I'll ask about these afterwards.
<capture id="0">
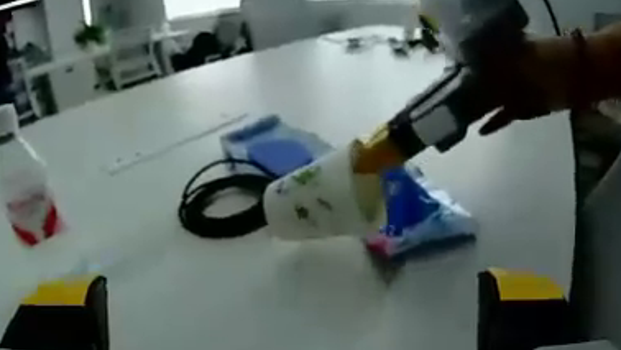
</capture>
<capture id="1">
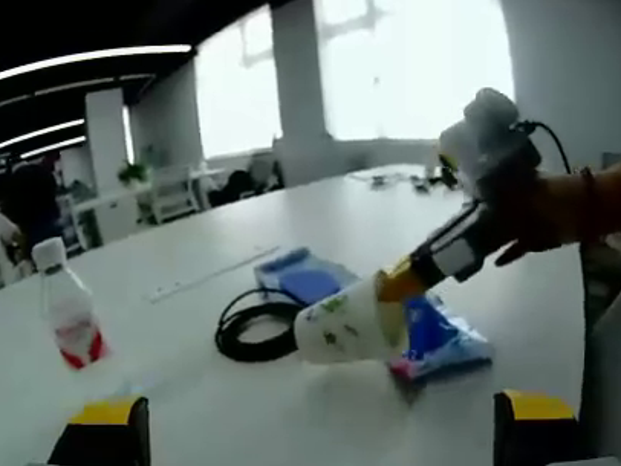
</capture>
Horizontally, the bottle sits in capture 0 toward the left.
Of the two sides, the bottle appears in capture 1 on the left.
